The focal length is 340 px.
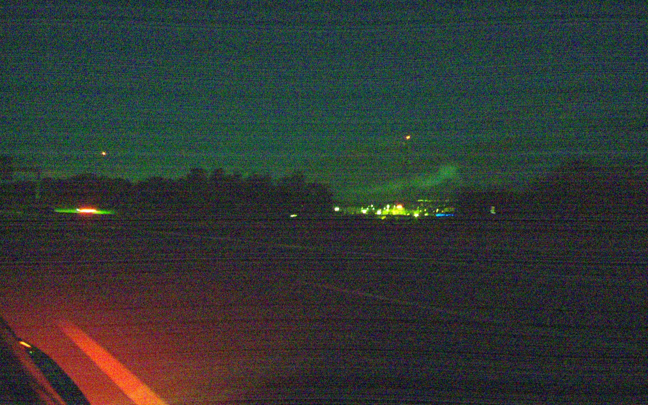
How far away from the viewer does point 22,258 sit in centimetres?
1104

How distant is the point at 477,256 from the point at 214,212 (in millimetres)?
57088

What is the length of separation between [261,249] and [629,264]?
10315 millimetres

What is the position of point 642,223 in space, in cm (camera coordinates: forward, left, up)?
(2004, -1926, -131)

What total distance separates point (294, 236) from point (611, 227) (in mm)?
23261

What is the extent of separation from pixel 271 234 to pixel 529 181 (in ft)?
77.5

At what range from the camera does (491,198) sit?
3719cm

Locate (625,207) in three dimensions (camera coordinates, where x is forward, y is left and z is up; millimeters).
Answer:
(23904, -21735, -443)

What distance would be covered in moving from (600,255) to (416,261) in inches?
166

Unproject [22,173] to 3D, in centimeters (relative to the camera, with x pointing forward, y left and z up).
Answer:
(5173, 4558, 421)

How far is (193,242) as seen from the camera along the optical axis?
15.5m

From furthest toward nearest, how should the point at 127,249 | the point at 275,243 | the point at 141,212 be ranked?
the point at 141,212 → the point at 275,243 → the point at 127,249

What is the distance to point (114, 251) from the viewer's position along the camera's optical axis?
12410 mm

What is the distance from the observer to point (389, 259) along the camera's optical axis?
31.7 ft

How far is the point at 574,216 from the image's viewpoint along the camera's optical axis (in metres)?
25.7

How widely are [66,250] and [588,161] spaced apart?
116 feet

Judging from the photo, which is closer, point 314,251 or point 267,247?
point 314,251

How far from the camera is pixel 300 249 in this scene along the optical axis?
12488mm

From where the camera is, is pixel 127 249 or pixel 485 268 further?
pixel 127 249

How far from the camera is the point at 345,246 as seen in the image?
505 inches

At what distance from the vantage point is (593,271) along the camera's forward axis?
7752mm

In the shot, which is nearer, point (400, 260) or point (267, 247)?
point (400, 260)

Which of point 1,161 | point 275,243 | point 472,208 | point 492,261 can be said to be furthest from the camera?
point 1,161
